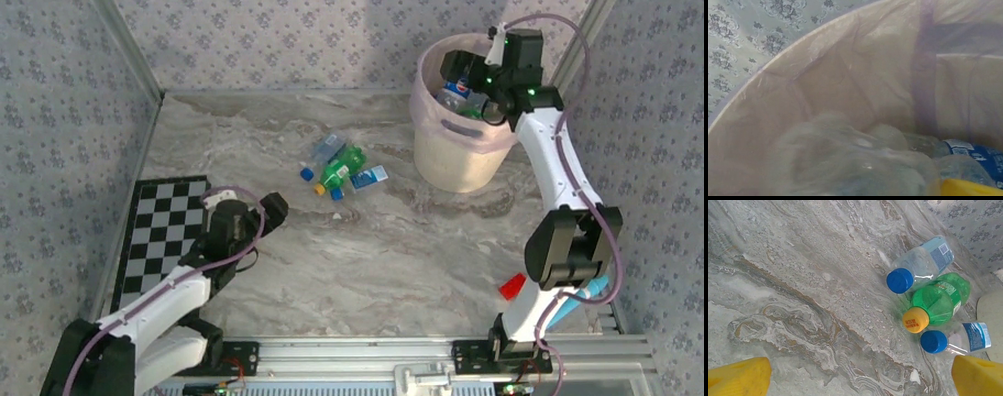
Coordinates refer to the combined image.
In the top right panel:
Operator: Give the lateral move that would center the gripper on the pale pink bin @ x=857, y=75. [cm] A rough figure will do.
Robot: 3 centimeters right, more or less.
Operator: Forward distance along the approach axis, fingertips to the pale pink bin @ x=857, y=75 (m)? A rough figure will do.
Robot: 0.11 meters along the approach axis.
